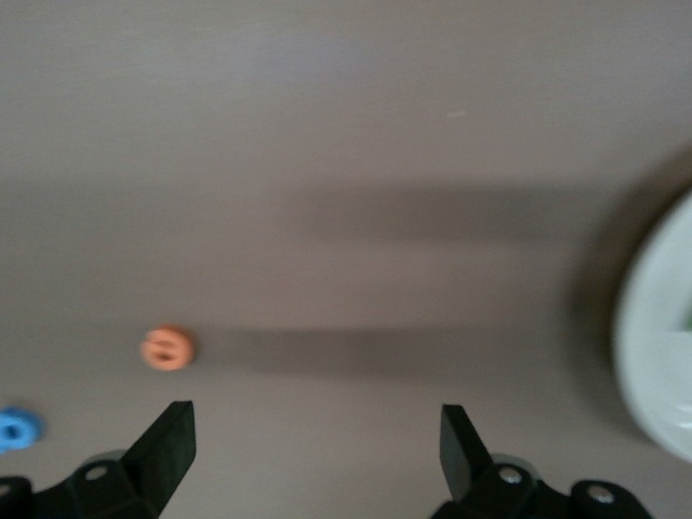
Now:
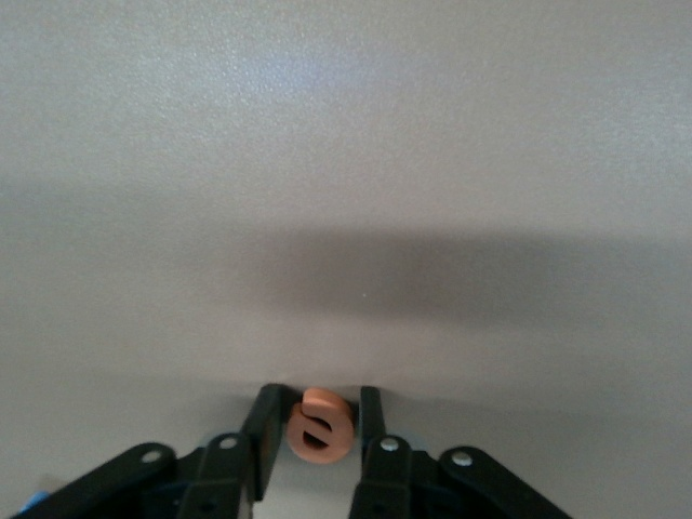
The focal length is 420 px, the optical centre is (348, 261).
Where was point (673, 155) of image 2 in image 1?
[351, 154]
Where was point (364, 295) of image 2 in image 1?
[177, 262]
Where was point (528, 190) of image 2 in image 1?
[264, 186]
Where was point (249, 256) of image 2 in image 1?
[101, 244]
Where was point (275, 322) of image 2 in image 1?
[126, 284]
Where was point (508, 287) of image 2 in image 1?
[266, 248]
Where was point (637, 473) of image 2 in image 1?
[376, 360]
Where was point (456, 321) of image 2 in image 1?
[238, 273]
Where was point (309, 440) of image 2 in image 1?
[159, 356]
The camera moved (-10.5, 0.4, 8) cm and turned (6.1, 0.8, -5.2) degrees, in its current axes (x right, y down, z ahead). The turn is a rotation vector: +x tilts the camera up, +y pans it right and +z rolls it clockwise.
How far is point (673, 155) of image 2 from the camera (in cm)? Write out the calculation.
In image 1: (351, 154)
Lens distortion: small
Corrected for the turn = (351, 154) rotated by (-6.1, -0.8, 5.2) degrees = (353, 201)
Disparity in x = 353 - 673 = -320 px
Pixels from centre = 353 - 348 = 5 px
Depth = (focal length * move right - pixels from centre * move ahead) / disparity = (420 * (-10.5) - 5 * 8) / (-320) = (-4410 - 40) / (-320) = -4450 / (-320) = 13.9 cm
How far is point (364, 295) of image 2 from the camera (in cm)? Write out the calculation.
In image 1: (177, 262)
Lens distortion: small
Corrected for the turn = (177, 262) rotated by (-6.1, -0.8, 5.2) degrees = (168, 291)
Disparity in x = 168 - 364 = -196 px
Pixels from centre = 168 - 348 = -180 px
Depth = (focal length * move right - pixels from centre * move ahead) / disparity = (420 * (-10.5) - (-180) * 8) / (-196) = (-4410 - (-1440)) / (-196) = -2970 / (-196) = 15.2 cm
